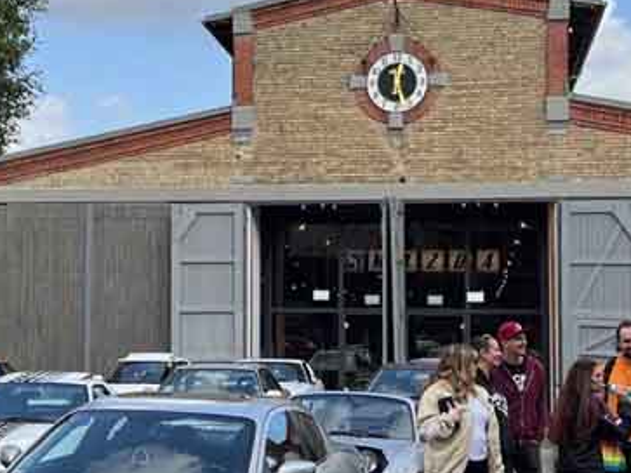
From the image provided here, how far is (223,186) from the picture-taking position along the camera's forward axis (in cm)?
2617

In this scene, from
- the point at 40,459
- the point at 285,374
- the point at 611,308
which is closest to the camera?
the point at 40,459

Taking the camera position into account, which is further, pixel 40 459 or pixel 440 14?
pixel 440 14

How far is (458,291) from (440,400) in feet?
61.9

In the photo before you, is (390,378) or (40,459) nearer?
(40,459)

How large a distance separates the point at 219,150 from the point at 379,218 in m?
3.61

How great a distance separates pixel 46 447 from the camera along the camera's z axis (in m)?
7.14

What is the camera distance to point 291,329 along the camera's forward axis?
90.0 ft

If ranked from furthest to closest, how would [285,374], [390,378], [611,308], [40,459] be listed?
[611,308], [285,374], [390,378], [40,459]

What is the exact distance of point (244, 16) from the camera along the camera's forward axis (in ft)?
86.5

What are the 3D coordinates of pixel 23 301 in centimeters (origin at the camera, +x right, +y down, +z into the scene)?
(-595, 133, 2603)

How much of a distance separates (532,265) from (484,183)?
2437mm

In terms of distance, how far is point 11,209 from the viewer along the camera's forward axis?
26.3 m

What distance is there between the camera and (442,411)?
8353 mm

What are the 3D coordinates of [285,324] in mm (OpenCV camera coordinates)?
(-634, 1866, 27419)

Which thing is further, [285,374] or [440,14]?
[440,14]

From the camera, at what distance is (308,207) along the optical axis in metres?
26.8

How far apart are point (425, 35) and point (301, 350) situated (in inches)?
274

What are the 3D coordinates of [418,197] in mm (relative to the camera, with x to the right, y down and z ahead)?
(1999, -761, 25601)

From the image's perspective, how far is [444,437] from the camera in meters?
8.25

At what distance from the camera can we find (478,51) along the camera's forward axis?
2590 centimetres

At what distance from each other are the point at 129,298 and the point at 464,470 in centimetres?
1828

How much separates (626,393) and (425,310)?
18732mm
